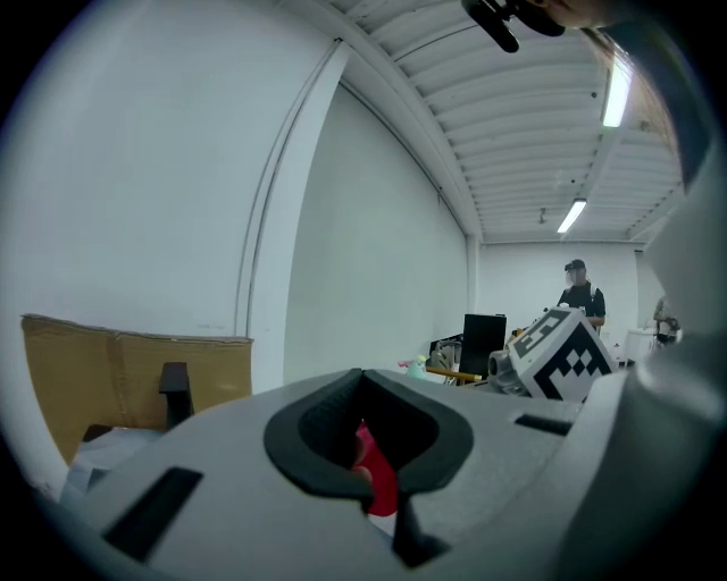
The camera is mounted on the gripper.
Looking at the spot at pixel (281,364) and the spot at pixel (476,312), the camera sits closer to the spot at pixel (281,364).
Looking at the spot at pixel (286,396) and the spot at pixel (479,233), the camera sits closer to the spot at pixel (286,396).
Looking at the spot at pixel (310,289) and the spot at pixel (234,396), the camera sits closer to the spot at pixel (234,396).
